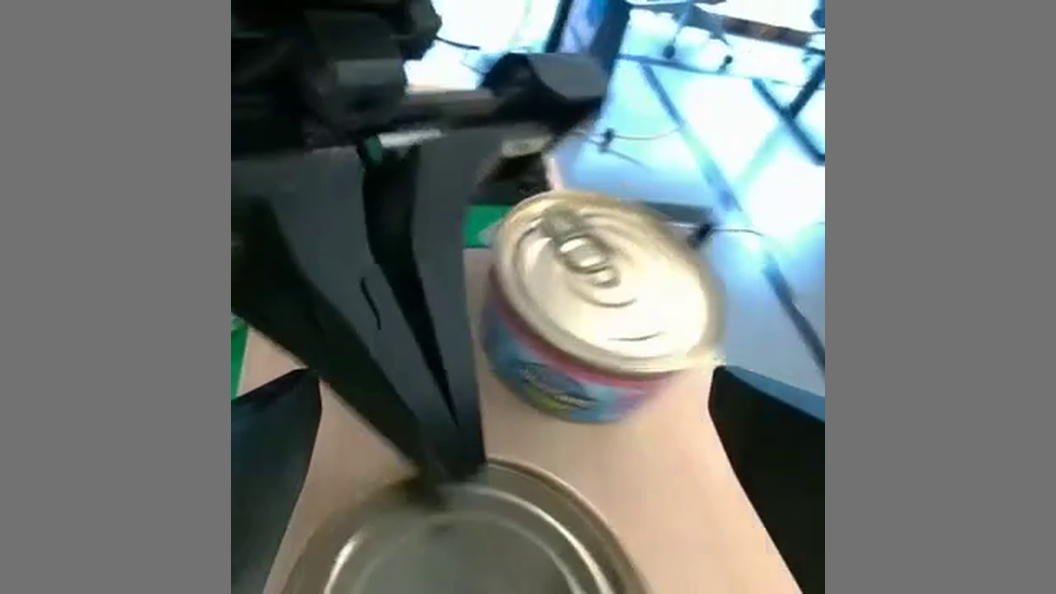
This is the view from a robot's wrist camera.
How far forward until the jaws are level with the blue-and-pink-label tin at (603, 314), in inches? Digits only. 2.9
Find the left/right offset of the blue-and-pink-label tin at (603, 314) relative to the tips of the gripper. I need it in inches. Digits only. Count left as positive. -1.3
